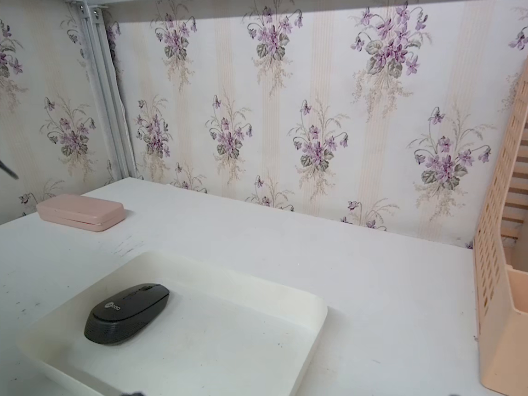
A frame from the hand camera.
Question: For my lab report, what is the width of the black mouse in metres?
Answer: about 0.053 m

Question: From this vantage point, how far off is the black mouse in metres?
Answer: about 0.347 m

